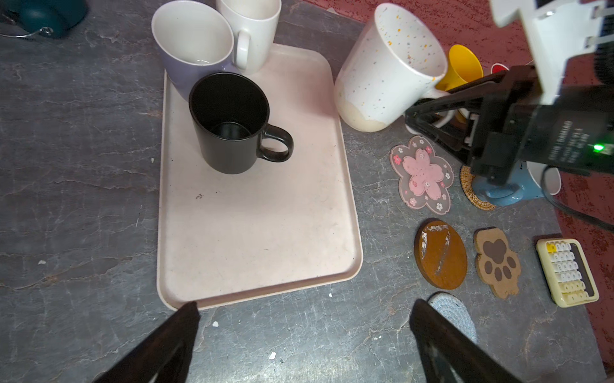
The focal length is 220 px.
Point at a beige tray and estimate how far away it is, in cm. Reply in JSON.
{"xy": [259, 232], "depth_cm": 30.1}
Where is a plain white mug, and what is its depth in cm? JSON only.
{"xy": [253, 26], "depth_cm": 27.0}
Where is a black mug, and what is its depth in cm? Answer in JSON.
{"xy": [232, 126], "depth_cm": 32.0}
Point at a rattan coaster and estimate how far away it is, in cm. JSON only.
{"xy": [472, 195], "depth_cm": 45.2}
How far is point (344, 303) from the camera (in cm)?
31.5
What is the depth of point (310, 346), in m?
0.286
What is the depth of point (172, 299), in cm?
25.0
